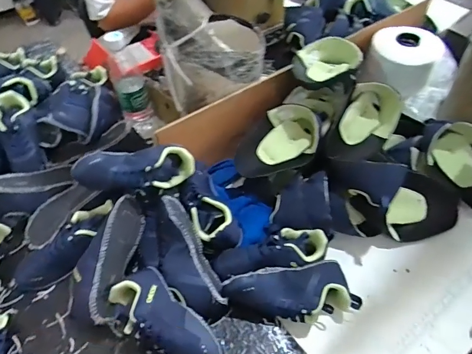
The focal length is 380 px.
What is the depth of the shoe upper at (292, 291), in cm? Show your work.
Endpoints: (228, 302), (348, 286)
Actual size ≈ 18.4 cm
Size in pixels = √((348 − 228)² + (302 − 286)²) = 121 px
Distance = focal length × actual size / size in pixels = 380 × 18.4 / 121 = 57.8 cm
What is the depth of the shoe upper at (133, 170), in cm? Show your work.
Endpoints: (71, 169), (195, 166)
Actual size ≈ 21.1 cm
Size in pixels = √((195 − 71)² + (169 − 166)²) = 124 px
Distance = focal length × actual size / size in pixels = 380 × 21.1 / 124 = 64.7 cm
